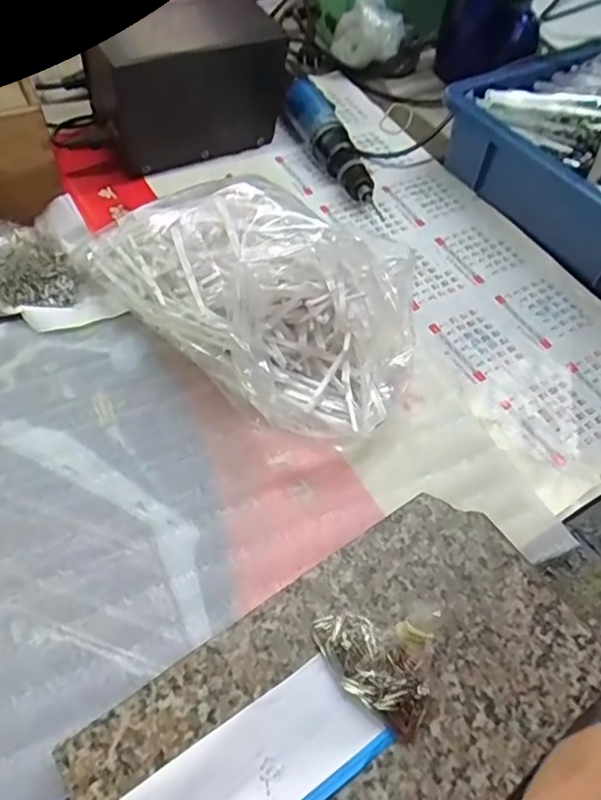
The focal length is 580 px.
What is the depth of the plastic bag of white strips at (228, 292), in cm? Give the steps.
Edge pixels: (94, 234), (405, 385)
Real span parallel to the image plane ≈ 23.7 cm
Span in pixels = √((405 - 94)² + (385 - 234)²) = 346 px
Distance = focal length × real span / span in pixels = 580 × 23.7 / 346 = 39.7 cm
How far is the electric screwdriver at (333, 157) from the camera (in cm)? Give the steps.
Edge pixels: (286, 88), (384, 220)
Real span parallel to the image plane ≈ 15.9 cm
Span in pixels = √((384 - 286)² + (220 - 88)²) = 164 px
Distance = focal length × real span / span in pixels = 580 × 15.9 / 164 = 56.2 cm
